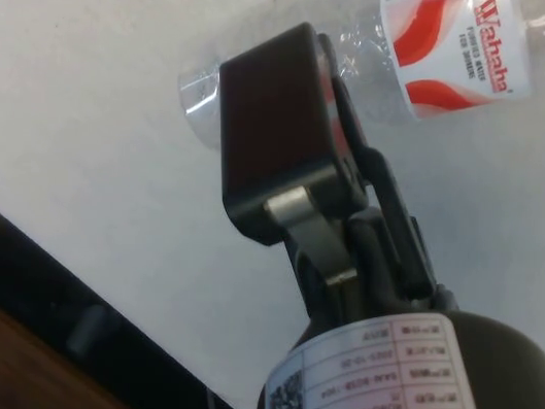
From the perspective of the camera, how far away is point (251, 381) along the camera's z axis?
578 millimetres

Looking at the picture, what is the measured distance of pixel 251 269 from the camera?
1.538 feet

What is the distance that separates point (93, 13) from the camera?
0.354 m

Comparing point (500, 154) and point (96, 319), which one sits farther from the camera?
point (96, 319)

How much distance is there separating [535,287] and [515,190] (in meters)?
0.085

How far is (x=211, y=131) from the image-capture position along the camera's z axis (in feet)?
1.032

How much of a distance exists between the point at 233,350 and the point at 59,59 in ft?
0.949

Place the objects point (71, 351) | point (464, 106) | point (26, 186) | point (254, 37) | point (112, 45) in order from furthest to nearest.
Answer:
point (71, 351)
point (26, 186)
point (112, 45)
point (254, 37)
point (464, 106)

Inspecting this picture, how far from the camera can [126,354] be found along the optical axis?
673 millimetres

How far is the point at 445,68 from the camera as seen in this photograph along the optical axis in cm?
25.7

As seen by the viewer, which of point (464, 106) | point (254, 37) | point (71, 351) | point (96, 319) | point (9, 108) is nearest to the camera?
point (464, 106)

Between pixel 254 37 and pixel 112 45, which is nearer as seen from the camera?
pixel 254 37

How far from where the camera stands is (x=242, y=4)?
328 millimetres

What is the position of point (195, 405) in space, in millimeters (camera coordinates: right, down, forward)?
(-87, 227, 703)

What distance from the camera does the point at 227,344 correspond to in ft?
1.792

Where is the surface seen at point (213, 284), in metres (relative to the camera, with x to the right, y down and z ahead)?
(-0.046, 0.063, 0.492)

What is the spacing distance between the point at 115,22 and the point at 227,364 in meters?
0.329

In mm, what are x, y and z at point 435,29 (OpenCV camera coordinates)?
(64, -69, 251)

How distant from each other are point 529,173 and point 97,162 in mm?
274

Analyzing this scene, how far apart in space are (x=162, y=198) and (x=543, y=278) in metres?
0.259

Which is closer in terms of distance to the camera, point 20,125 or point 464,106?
point 464,106

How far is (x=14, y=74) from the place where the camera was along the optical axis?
1.304 feet

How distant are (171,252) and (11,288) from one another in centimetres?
25.7
